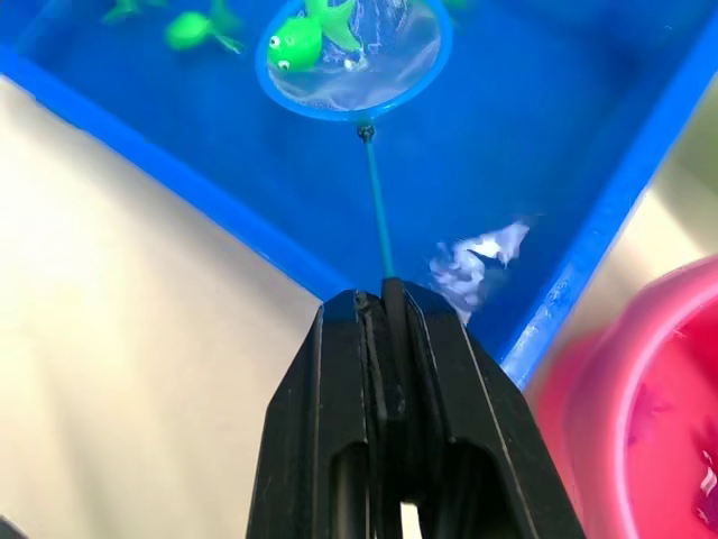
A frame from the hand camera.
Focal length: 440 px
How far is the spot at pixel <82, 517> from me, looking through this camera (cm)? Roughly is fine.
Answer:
18 centimeters
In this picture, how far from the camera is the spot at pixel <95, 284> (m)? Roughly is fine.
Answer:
0.21 meters
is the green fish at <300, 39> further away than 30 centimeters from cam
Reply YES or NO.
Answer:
NO
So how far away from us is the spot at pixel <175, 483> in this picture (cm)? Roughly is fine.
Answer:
19 centimeters
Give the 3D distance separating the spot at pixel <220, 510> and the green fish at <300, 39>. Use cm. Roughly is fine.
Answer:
20 centimeters
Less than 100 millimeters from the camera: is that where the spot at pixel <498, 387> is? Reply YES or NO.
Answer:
YES
